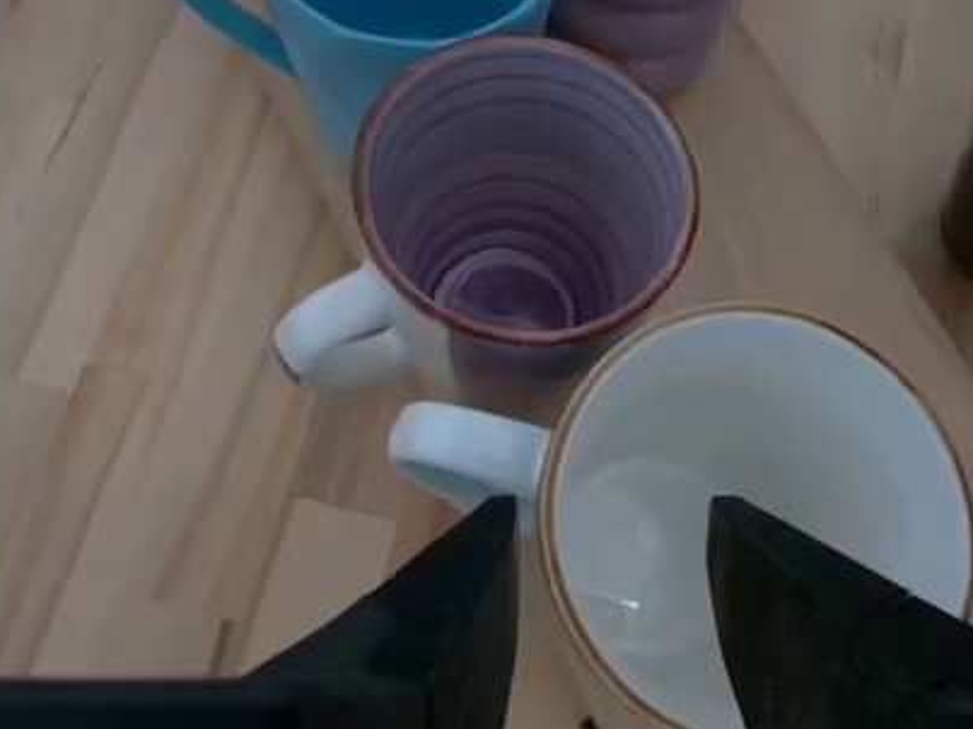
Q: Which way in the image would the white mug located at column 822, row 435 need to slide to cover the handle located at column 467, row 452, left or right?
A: left
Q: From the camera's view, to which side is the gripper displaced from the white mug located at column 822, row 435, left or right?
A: left
